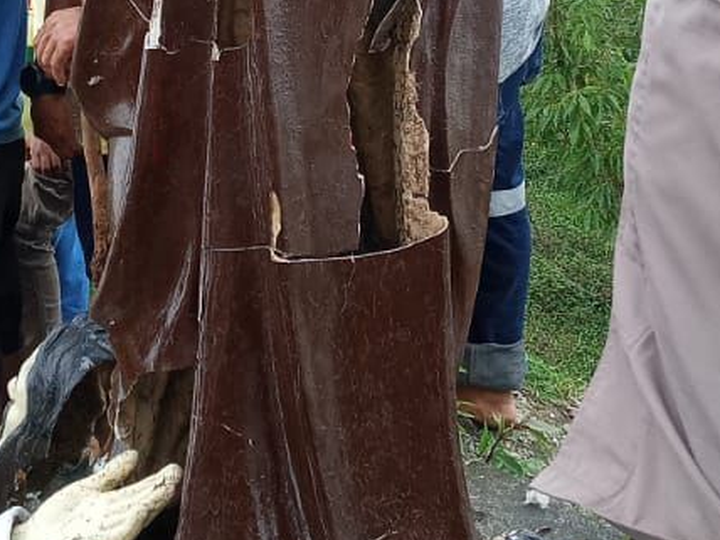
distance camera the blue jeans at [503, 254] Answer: Approx. 3.33 m
